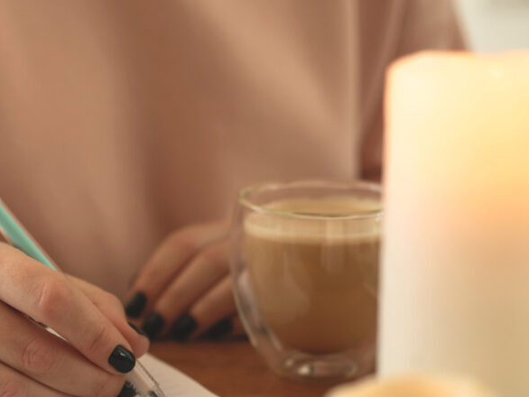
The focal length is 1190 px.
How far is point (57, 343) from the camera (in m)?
0.444
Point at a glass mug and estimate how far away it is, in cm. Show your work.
Pixel: (310, 273)
Endpoints: (301, 181), (317, 377)
Size in the image = sqrt((317 - 301)^2 + (377 - 181)^2) = 197 px
Physical size: about 8.0 cm
Depth = focal length * physical size / size in the image = 1190 * 8.0 / 197 = 48.3 cm
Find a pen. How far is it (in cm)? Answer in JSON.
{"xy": [19, 238], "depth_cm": 48.4}
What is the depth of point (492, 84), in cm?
31.0
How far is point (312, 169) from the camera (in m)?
0.684
